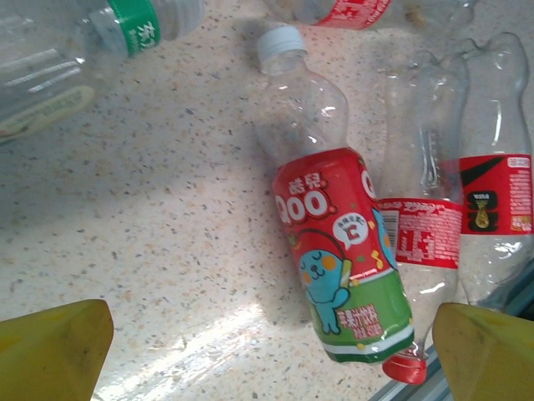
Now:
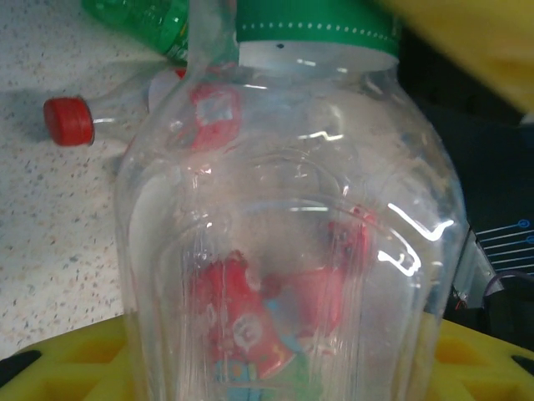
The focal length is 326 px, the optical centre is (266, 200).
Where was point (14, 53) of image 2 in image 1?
out of view
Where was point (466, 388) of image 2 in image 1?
on the gripper
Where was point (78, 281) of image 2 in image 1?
[189, 134]
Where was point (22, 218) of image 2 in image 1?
[151, 56]
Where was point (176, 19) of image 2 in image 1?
out of view
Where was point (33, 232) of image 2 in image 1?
[159, 73]
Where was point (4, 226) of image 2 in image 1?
[136, 60]
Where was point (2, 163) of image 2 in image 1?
out of view
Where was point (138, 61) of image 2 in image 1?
out of view
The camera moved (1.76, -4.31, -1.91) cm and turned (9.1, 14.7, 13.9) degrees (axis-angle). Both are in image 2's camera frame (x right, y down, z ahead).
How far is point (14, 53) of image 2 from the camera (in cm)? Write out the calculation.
In image 1: out of view, so can't triangulate
Estimated depth ≈ 22.3 cm
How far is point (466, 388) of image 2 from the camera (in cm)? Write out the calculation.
In image 1: it moves with the camera, so can't triangulate
Estimated depth ≈ 5.5 cm
